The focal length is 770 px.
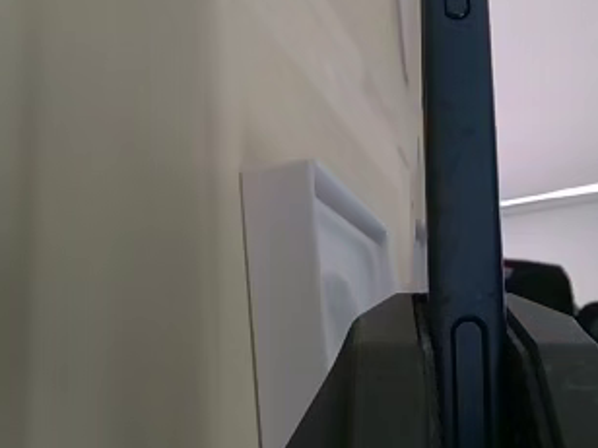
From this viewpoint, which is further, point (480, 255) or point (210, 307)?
point (210, 307)

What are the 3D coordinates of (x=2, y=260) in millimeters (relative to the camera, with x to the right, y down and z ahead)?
(-45, 6, 123)

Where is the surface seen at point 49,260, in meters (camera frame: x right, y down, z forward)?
(-0.042, 0.006, 0.134)

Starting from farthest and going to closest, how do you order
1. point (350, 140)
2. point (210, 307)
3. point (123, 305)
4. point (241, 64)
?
point (350, 140), point (241, 64), point (210, 307), point (123, 305)

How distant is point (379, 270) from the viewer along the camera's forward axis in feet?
1.113

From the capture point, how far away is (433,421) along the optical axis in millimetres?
65

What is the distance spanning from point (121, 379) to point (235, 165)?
89mm

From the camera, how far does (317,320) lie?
0.230m

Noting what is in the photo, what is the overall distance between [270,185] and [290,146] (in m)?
0.042

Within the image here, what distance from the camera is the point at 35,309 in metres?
0.128

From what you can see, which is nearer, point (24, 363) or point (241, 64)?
point (24, 363)

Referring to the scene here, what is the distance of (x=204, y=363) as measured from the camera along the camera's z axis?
7.20 inches

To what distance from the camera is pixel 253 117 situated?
9.49 inches

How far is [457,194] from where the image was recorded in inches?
3.28

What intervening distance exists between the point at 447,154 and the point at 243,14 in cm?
17.9

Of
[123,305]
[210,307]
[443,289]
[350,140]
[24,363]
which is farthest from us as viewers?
[350,140]

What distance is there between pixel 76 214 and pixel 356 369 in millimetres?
86

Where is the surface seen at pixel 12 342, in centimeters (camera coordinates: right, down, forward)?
(-4.4, 1.8, 12.2)

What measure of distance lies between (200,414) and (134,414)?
0.096 feet

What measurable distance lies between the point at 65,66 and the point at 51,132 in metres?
0.015

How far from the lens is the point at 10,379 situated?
0.120 metres

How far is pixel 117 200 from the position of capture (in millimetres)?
158

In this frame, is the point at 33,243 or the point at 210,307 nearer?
the point at 33,243
